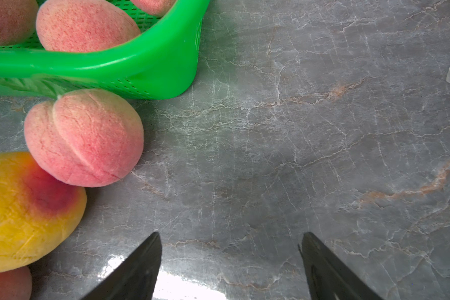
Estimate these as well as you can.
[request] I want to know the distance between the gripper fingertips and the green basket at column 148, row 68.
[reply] 110 mm
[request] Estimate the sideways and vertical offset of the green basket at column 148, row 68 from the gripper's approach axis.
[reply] 52 mm left; 82 mm up
